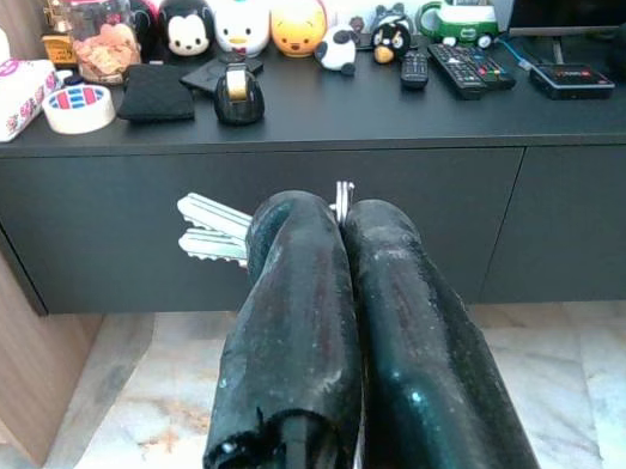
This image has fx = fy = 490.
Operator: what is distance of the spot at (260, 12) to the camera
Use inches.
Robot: 33.9 in.
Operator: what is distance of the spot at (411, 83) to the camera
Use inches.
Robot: 30.3 in.
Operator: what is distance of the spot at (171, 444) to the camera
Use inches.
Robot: 36.7 in.
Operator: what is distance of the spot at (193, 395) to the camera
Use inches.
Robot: 39.7 in.
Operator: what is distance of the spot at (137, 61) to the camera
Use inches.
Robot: 32.5 in.
